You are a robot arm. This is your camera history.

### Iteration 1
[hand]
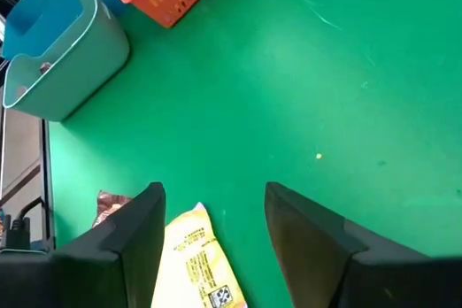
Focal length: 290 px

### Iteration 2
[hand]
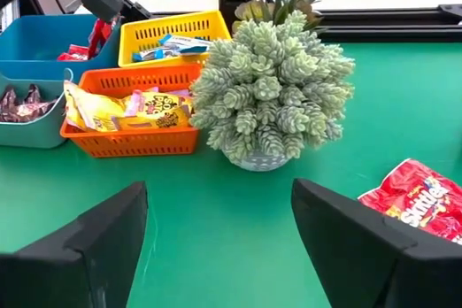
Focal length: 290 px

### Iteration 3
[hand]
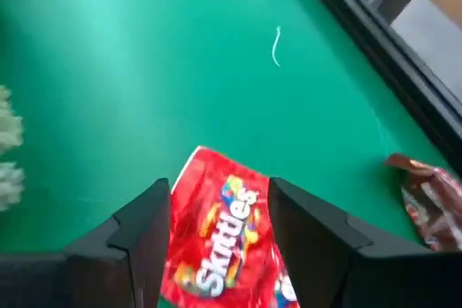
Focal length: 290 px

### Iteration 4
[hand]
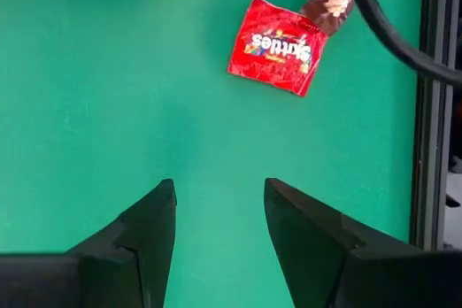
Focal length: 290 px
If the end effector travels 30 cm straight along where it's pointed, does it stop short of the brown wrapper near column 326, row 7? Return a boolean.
false
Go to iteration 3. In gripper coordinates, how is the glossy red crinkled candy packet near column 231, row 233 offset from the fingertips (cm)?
right by 1.1 cm, down by 3.9 cm, forward by 2.9 cm
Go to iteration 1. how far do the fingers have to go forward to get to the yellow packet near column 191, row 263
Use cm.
4.7 cm
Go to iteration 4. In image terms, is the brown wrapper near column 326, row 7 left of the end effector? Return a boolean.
false
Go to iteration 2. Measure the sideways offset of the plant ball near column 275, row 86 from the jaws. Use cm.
right by 5.4 cm
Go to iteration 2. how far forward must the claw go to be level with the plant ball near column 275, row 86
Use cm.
12.1 cm
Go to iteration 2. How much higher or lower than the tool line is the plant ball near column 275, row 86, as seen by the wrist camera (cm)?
up by 2.2 cm
